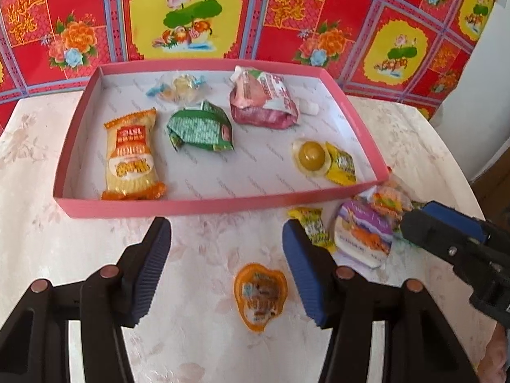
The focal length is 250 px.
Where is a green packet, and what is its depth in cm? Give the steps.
Location: (204, 128)
Edges: (167, 129), (230, 124)
Span in the image = √((230 - 167)² + (129 - 124)²) = 63 px
Actual span ≈ 5.5 cm
Distance from the camera = focal length × actual span / span in the image = 250 × 5.5 / 63 = 21.8 cm
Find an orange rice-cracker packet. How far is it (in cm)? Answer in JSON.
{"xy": [132, 177], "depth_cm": 17.4}
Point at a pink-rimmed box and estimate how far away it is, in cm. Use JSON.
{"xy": [256, 175], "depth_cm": 21.7}
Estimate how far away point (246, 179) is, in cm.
21.3
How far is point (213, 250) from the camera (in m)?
0.173
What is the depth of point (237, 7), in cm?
22.4
